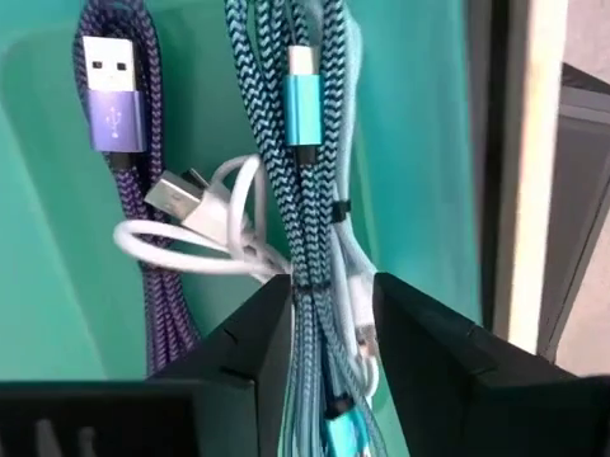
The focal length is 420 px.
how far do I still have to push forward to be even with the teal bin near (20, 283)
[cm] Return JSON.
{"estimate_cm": 3}
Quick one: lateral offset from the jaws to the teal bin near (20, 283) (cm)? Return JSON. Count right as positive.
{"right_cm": -11}
